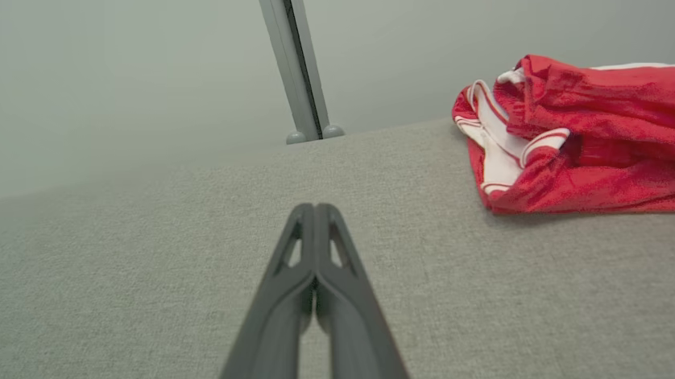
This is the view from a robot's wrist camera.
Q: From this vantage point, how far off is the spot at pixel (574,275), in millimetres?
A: 221 mm
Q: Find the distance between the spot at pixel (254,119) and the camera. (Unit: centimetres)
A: 72.9 cm
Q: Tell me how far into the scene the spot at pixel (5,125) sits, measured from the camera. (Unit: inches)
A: 29.8 in
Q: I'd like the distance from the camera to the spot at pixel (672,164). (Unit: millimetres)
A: 245 mm
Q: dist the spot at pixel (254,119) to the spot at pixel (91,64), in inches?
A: 11.9 in
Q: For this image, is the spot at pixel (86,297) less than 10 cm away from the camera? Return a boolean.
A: false
